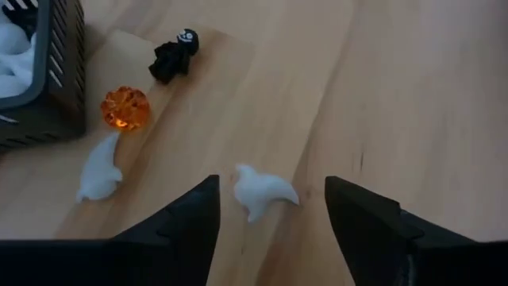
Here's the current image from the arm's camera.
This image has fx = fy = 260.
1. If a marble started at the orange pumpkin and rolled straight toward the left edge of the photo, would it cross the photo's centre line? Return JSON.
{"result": "no"}
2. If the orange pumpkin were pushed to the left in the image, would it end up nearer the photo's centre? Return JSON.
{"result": "no"}
